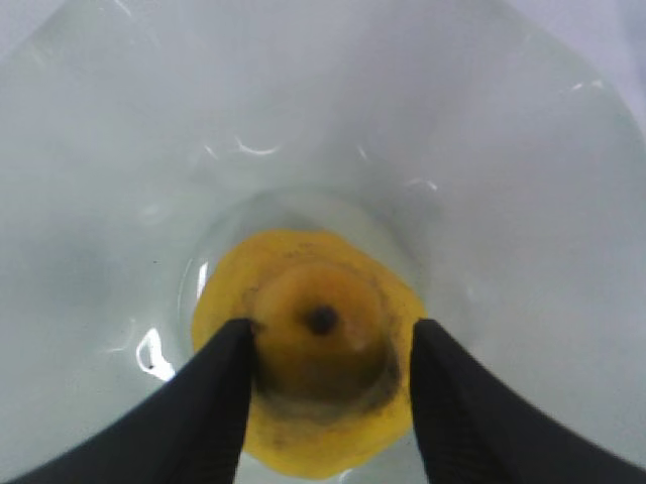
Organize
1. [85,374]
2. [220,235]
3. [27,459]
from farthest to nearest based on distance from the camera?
[220,235], [85,374], [27,459]

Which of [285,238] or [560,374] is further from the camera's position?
[560,374]

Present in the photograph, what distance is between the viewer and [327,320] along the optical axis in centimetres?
10.0

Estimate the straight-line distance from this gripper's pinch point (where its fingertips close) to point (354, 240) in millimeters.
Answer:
72

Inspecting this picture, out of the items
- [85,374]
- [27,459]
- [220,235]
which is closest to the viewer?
[27,459]

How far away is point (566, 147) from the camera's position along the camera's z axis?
157mm

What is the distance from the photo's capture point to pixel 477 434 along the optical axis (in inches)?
2.94

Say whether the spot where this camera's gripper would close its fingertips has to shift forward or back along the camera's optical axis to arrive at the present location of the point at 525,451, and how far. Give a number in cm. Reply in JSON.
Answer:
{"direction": "back", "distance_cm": 5.2}

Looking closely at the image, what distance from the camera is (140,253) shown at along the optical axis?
174mm

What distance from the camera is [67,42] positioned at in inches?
5.26

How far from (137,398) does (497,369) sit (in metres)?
0.127

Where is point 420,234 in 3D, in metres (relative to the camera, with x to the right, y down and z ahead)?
(0.037, 0.004, 0.188)

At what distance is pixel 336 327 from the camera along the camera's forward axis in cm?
10.1

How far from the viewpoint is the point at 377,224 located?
0.188 meters

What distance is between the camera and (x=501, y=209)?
0.569 ft

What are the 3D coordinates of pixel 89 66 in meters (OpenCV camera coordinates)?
(-0.065, -0.044, 0.139)

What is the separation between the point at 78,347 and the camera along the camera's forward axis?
160 millimetres

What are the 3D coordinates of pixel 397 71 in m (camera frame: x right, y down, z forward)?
(0.024, -0.050, 0.161)

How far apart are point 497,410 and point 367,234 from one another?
0.366 ft

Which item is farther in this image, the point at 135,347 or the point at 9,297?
the point at 135,347

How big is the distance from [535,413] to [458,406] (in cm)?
1.2

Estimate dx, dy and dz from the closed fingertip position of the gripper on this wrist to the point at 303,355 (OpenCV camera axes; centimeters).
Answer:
(-0.6, -0.5, -1.9)

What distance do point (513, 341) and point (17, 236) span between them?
16.5cm

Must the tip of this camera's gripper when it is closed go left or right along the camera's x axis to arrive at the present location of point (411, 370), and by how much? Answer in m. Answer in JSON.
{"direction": "right", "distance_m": 0.018}

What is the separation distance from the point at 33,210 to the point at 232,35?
3.11 inches

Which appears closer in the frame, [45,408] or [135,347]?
[45,408]

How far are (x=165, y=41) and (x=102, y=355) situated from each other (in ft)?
0.337
